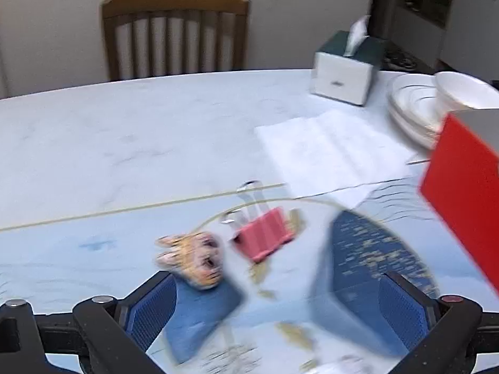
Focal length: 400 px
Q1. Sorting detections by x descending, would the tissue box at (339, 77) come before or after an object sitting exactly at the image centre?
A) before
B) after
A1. A

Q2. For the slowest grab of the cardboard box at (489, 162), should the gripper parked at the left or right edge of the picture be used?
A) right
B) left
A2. B

